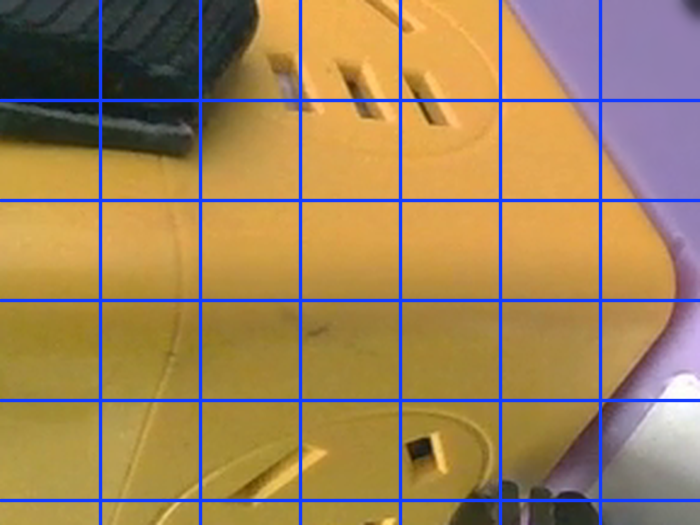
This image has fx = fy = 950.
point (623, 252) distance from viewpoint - 0.083 m
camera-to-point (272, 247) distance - 0.071 m
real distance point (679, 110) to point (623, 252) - 0.026 m
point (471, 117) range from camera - 0.090 m
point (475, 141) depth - 0.087 m
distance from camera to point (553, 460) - 0.103 m
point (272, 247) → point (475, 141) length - 0.026 m
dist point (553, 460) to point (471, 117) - 0.040 m
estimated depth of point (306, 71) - 0.087 m
